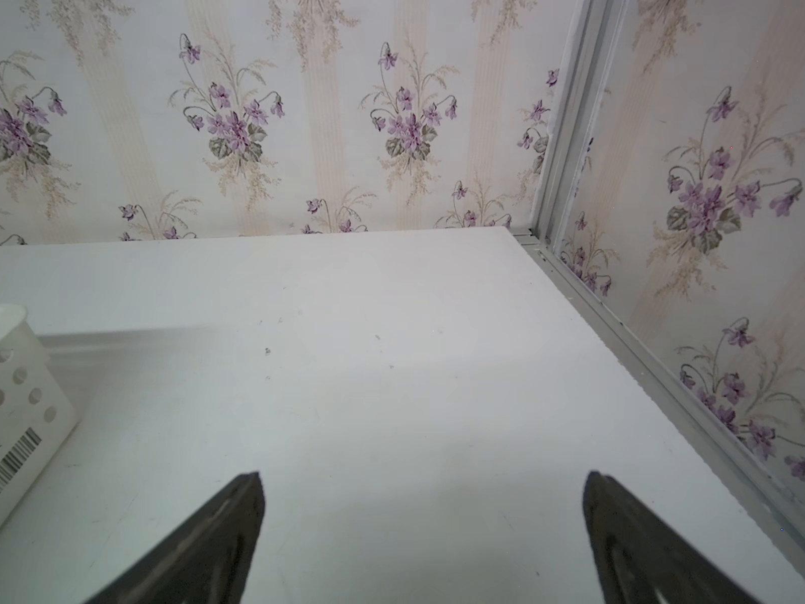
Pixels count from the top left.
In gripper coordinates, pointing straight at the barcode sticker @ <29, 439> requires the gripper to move down.
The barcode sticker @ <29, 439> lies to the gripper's left.
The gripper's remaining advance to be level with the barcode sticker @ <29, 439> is 6.8 cm.
